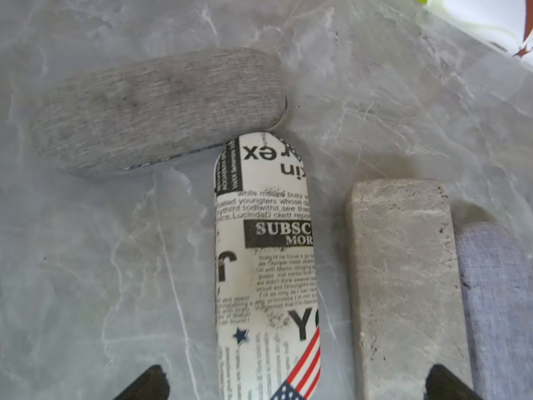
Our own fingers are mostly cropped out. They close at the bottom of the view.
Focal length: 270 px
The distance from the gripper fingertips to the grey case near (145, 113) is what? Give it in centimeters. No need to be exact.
approx 16cm

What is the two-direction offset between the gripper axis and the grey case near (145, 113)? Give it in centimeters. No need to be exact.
9cm left; 7cm up

